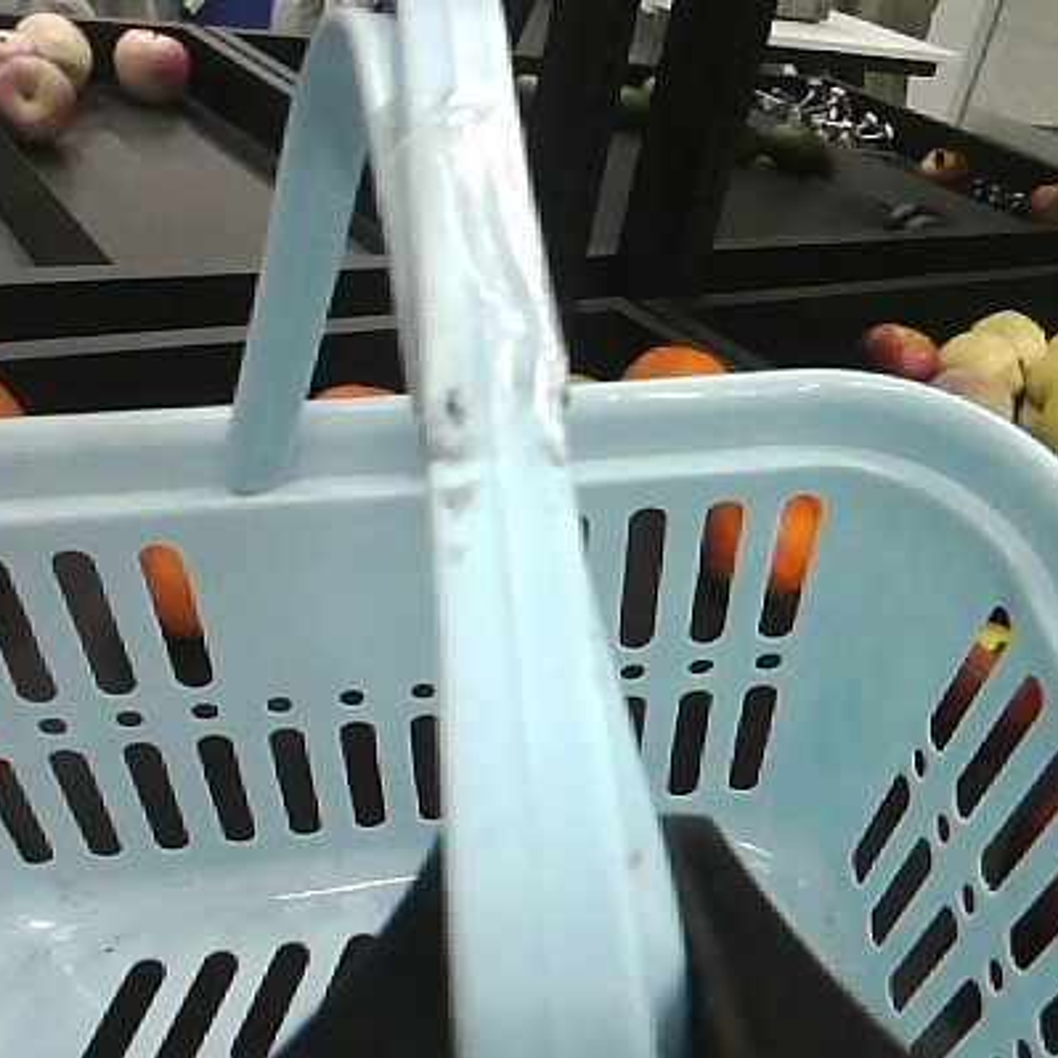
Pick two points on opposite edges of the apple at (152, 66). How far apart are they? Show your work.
True size ≈ 8.0 cm
Opposite edges: (115, 66), (189, 66)
Size in the image = 189 - 115 = 74 px
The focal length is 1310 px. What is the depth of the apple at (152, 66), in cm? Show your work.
Distance = focal length × true size / size in the image = 1310 × 8.0 / 74 = 141.6 cm
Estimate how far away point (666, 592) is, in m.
0.304
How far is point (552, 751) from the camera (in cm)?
9.5
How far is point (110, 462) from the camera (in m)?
0.251
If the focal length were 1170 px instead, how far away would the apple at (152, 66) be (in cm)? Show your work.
Distance = focal length × true size / size in the image = 1170 × 8.0 / 74 = 126.5 cm
